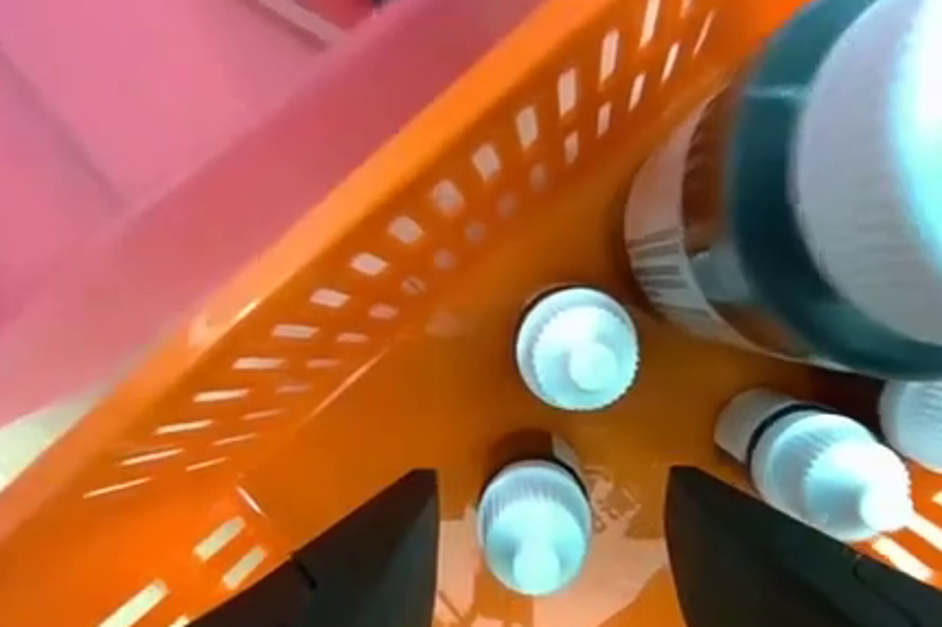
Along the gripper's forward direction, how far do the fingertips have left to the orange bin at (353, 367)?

1.3 in

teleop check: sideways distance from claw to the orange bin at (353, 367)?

left by 1.5 in

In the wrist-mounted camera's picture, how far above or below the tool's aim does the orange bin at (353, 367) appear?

up by 0.4 in

